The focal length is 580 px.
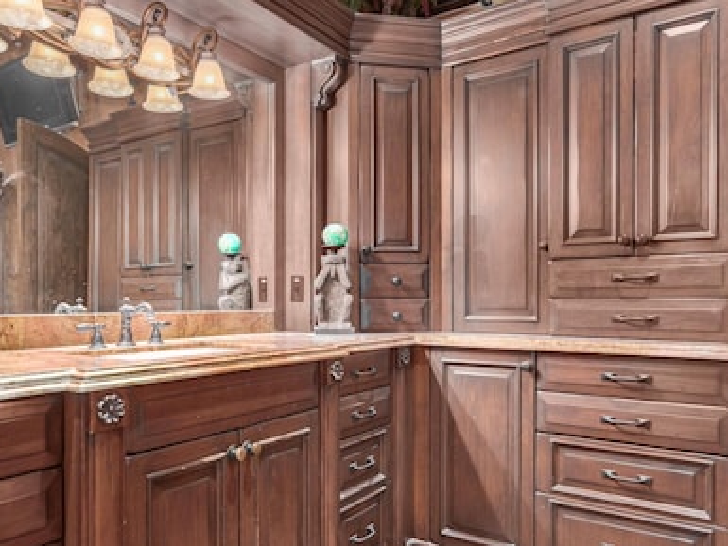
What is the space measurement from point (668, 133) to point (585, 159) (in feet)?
0.93

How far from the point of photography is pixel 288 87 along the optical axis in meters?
2.66

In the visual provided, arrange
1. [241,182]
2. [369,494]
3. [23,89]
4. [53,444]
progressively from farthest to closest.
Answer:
[241,182], [369,494], [23,89], [53,444]

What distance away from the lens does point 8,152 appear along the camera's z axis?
1.73 m

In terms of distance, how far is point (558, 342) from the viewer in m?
2.11

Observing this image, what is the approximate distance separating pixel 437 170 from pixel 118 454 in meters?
1.86

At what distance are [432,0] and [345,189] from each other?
1.13 metres

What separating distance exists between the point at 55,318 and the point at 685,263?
2115 mm

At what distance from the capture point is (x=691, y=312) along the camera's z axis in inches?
80.8

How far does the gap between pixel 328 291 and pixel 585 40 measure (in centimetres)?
138

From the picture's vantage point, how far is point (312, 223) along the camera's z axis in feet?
8.36

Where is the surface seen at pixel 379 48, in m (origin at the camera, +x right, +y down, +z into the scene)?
(0.06, -0.97, 2.58)

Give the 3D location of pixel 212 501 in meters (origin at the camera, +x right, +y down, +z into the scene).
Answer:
(-0.37, 0.56, 1.40)

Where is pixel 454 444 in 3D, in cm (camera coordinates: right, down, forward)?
(36, 70, 233)

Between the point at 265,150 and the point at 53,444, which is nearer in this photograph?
the point at 53,444

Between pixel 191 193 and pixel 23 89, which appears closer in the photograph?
pixel 23 89

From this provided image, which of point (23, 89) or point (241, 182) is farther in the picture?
point (241, 182)

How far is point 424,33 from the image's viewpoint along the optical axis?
2.60 metres

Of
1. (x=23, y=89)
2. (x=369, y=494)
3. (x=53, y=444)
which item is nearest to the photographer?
(x=53, y=444)

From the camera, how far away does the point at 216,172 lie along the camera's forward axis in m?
2.43

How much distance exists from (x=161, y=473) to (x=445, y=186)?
5.75 ft

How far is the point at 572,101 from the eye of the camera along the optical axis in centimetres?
231

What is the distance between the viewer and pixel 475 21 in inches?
99.3
